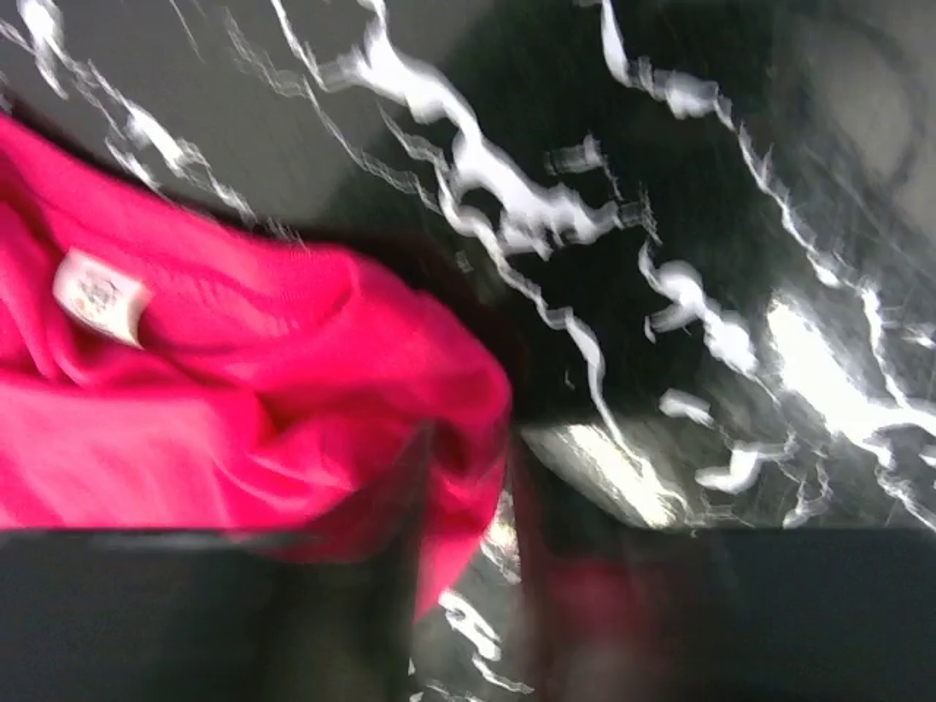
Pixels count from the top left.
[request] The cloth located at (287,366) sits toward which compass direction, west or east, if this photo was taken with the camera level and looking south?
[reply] east
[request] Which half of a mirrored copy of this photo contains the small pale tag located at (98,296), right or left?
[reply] right
